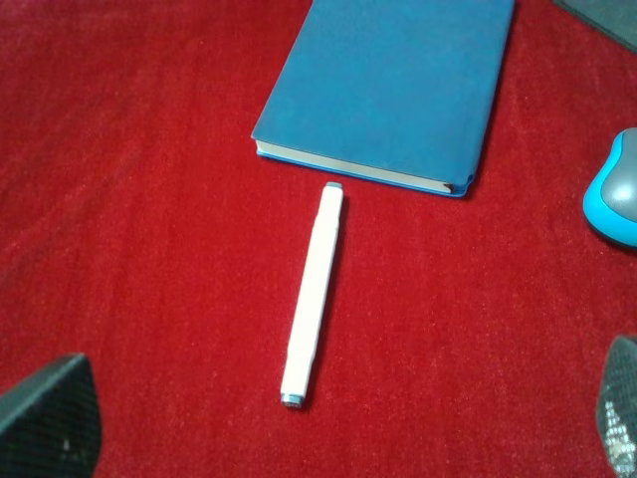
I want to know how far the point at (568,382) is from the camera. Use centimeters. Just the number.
34.5

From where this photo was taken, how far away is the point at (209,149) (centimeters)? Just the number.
45.2

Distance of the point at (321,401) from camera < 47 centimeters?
yep

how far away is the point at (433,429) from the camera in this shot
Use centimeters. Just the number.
33.7

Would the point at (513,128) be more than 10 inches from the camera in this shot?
yep

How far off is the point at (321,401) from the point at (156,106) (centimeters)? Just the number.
26.9

